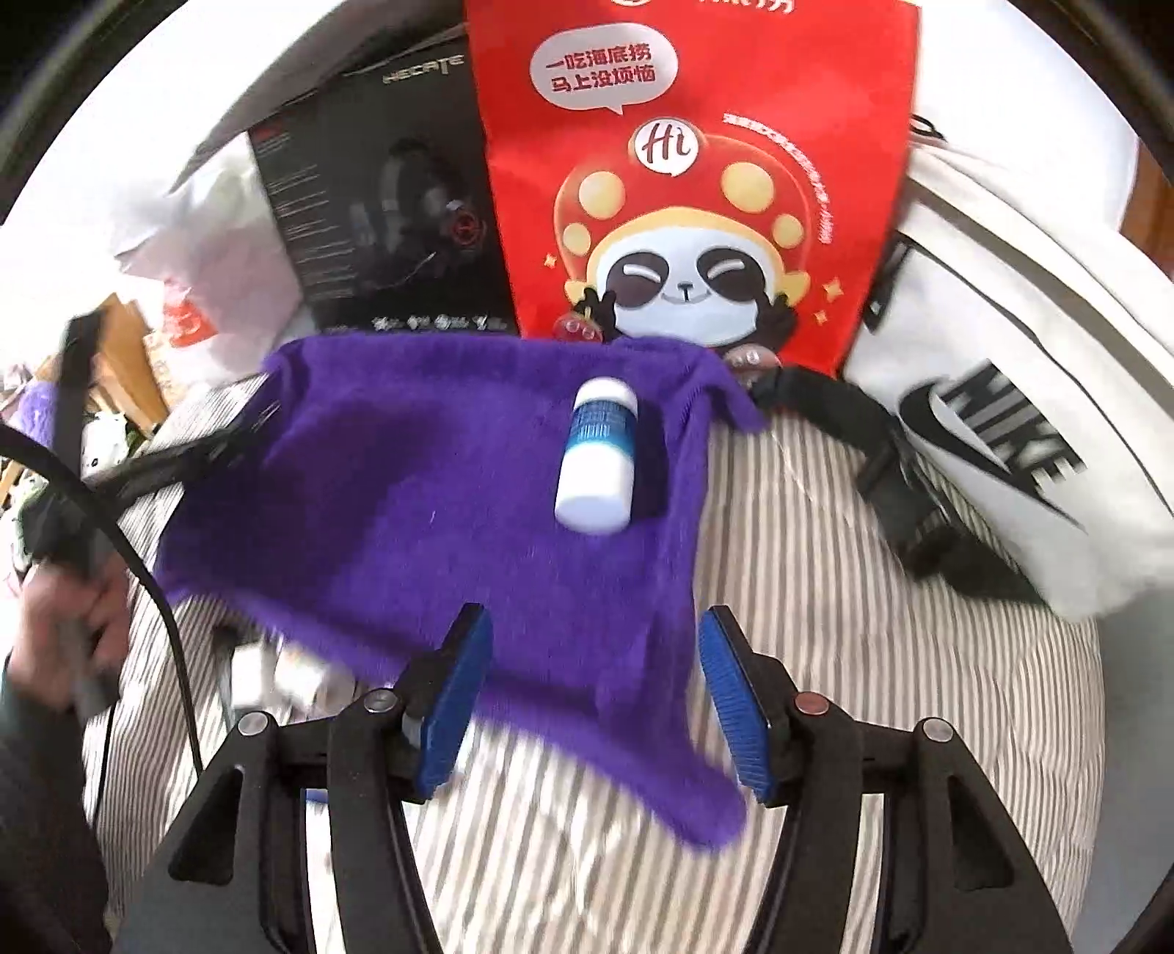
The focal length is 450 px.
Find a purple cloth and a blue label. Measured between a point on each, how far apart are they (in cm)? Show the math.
Purple cloth: at (411, 470), depth ≈ 25.8 cm
Blue label: at (603, 425), depth ≈ 22.3 cm
Gap across the image ≈ 11.8 cm
Depth gap = 25.8 - 22.3 = 3.5 cm
Distance = √(gap across the image² + depth gap²) = √(11.8² + 3.5²) = 12.3 cm
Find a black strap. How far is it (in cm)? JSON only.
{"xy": [903, 477], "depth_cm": 19.9}
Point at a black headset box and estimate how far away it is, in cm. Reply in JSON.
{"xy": [381, 219], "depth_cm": 25.1}
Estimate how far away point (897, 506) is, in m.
0.205
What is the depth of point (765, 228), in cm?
20.1
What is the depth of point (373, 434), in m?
0.278
